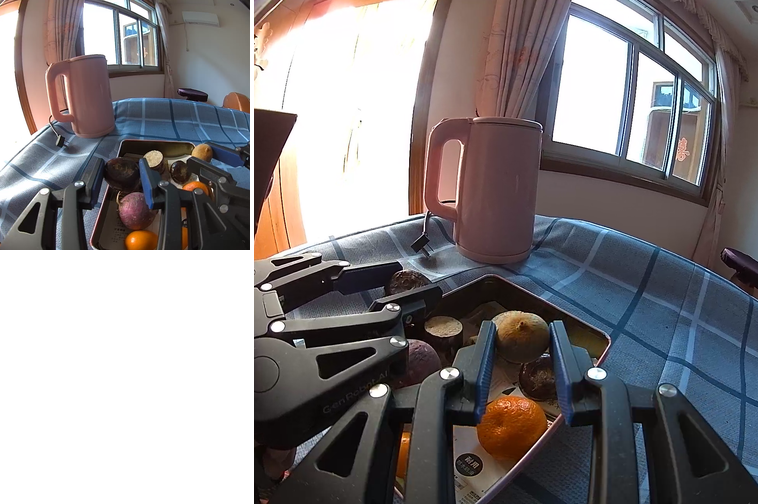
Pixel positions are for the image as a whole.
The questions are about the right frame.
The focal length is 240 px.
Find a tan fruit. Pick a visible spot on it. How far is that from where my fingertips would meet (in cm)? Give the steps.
Where the fingertips would meet: pixel (522, 331), depth ≈ 12.9 cm
Tan fruit: pixel (523, 336), depth ≈ 10.6 cm
Ahead = object depth − fingertip depth = 10.6 − 12.9 = -2.3 cm
Right of the fingertips ≈ 0.0 cm
Down from the fingertips ≈ -0.4 cm
Total distance = √(ahead² + right² + down²) = √((-2.3)² + 0.0² + (-0.4)²) = 2.3 cm
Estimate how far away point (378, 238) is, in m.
0.355
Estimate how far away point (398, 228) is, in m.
0.392
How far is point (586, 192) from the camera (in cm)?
123.6
